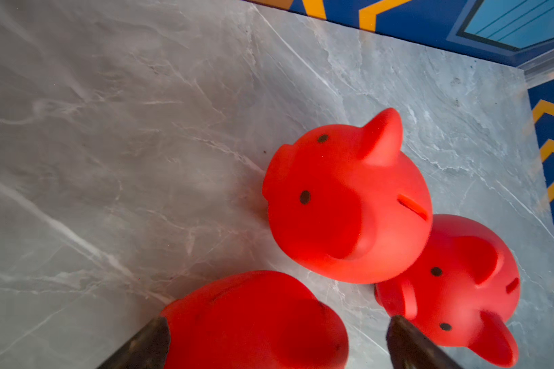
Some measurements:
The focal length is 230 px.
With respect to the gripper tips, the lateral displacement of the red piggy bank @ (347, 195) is 0.034 meters right.
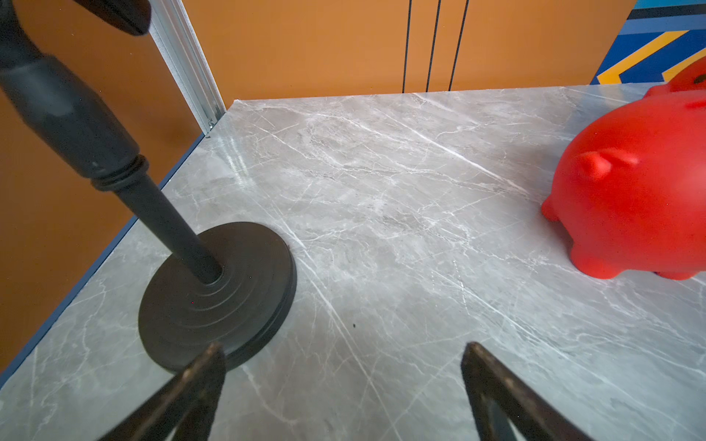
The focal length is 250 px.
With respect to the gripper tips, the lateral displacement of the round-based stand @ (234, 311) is 0.075 meters left.
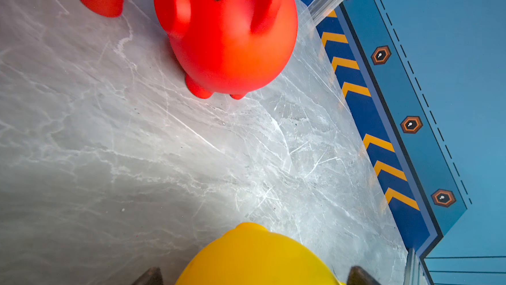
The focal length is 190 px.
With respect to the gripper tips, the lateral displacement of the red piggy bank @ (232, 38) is 0.015 meters left.
